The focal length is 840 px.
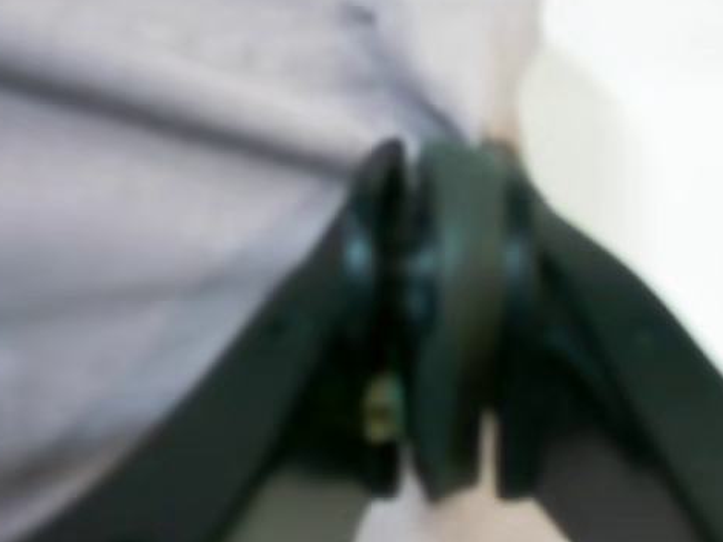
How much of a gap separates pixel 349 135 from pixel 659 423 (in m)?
0.080

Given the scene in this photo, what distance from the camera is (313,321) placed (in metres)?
0.087

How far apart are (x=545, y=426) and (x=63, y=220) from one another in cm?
7.9

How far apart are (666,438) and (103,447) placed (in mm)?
98

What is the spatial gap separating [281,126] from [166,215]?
0.073ft

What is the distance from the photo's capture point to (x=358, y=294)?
0.305 ft

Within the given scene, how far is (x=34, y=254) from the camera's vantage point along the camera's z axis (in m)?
0.132

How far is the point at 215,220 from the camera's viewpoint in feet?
0.446

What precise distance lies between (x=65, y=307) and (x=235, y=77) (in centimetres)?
4.4

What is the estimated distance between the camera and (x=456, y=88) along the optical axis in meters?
0.134

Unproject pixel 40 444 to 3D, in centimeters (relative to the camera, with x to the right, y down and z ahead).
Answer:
(-4.9, 2.7, 13.8)

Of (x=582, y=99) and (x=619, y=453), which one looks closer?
(x=619, y=453)

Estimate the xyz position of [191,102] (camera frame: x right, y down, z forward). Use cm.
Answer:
(-2.5, -2.6, 13.3)

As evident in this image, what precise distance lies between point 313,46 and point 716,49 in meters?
0.080

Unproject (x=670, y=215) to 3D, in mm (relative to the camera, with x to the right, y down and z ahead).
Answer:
(61, -11, 159)

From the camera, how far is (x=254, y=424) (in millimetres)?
74

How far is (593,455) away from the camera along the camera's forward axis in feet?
0.265

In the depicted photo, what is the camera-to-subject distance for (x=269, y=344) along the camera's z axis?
0.085m

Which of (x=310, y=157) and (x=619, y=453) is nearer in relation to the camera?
(x=619, y=453)

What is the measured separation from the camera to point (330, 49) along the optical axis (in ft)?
0.446
